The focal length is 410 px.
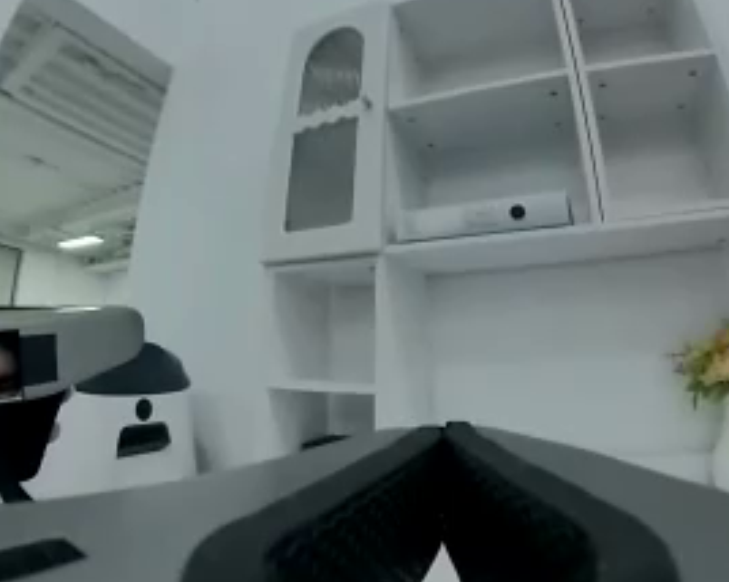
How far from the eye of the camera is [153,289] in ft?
4.943

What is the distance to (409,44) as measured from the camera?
0.950 meters

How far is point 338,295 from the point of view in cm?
107.0

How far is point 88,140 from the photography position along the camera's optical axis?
2826mm

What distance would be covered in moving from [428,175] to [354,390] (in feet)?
1.842

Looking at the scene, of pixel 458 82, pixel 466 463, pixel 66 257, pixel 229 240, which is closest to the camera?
pixel 466 463

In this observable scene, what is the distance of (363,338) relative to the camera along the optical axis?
1021mm

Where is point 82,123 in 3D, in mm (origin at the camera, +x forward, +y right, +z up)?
(2620, -2078, 1113)

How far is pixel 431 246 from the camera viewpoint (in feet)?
2.371

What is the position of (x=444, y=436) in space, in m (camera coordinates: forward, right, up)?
(0.106, 0.020, -0.039)

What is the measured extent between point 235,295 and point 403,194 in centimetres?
66.2

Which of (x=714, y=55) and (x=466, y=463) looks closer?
(x=466, y=463)

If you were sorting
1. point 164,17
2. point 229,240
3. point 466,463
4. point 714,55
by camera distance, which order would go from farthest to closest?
1. point 164,17
2. point 229,240
3. point 714,55
4. point 466,463

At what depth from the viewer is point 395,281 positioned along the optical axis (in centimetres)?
81.2

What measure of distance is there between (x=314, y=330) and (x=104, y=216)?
4469mm

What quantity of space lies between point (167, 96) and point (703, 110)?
2.054 metres

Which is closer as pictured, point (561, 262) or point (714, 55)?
point (714, 55)

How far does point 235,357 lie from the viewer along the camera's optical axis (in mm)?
1229

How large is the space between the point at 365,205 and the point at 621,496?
2.468ft

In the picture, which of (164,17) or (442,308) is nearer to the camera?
(442,308)

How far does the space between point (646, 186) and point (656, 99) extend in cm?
19.2

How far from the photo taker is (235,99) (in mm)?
1454

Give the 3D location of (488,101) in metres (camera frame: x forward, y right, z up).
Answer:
(0.751, 0.245, 0.384)
